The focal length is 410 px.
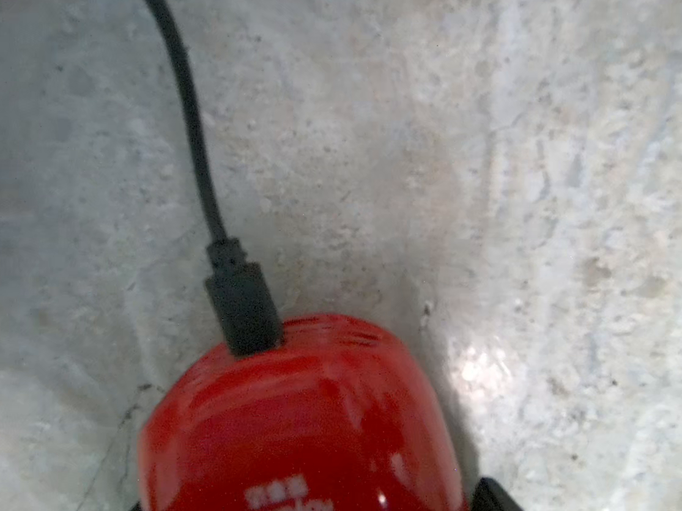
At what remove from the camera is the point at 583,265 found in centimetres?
9.4

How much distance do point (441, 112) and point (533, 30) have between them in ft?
0.08

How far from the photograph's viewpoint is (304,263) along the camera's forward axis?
3.54 inches

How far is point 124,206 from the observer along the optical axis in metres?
0.09

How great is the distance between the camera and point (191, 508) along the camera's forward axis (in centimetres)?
6.2

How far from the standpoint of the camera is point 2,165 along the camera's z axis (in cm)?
8.3

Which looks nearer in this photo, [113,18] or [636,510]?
[113,18]

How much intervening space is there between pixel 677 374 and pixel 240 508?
0.332 feet

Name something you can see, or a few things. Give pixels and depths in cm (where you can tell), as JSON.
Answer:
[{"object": "black plug", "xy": [244, 299]}, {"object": "red electric shaver", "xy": [303, 458], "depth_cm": 6.2}]

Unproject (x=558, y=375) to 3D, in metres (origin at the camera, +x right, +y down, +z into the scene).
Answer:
(0.050, 0.026, 0.097)

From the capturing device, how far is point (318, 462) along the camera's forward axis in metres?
0.06

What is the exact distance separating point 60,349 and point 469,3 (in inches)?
4.38

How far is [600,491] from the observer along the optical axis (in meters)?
0.10

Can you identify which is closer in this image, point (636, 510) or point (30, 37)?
point (30, 37)

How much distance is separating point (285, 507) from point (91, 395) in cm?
5.8

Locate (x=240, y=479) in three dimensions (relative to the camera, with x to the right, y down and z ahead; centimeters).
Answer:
(-1.5, 3.2, 6.1)

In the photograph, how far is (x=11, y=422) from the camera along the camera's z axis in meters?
0.09
